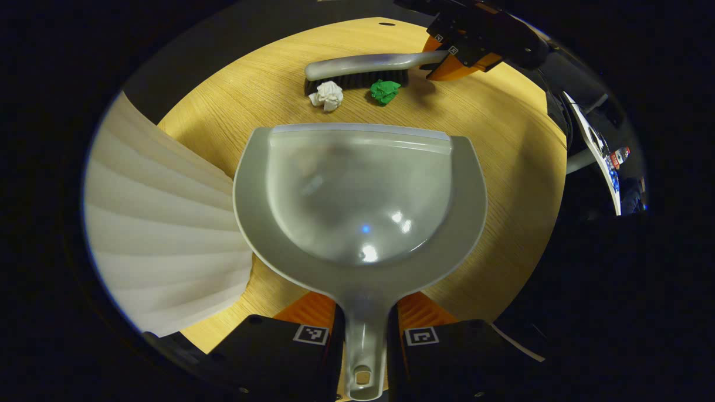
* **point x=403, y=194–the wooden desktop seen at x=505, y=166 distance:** 166 millimetres
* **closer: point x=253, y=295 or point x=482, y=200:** point x=482, y=200
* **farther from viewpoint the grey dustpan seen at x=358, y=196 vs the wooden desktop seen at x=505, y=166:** the wooden desktop
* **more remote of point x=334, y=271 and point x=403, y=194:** point x=403, y=194
